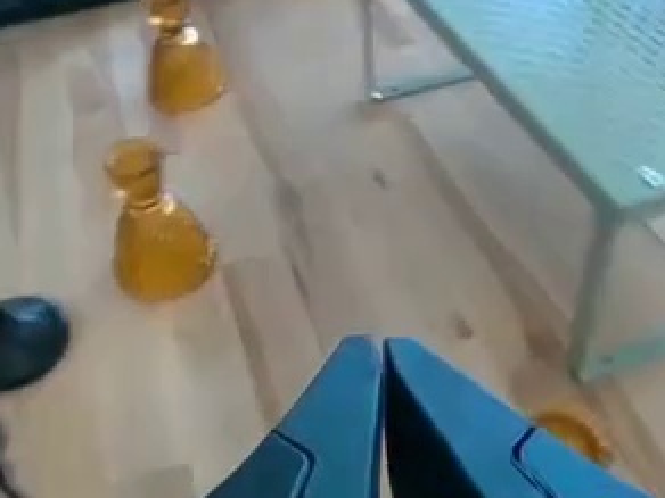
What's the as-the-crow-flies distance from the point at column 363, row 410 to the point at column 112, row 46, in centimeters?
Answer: 69.6
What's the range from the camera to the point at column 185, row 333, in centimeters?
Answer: 45.7
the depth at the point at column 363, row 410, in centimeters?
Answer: 7.9
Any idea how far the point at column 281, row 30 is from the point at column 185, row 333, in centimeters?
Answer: 36.0
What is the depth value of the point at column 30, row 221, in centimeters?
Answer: 53.9
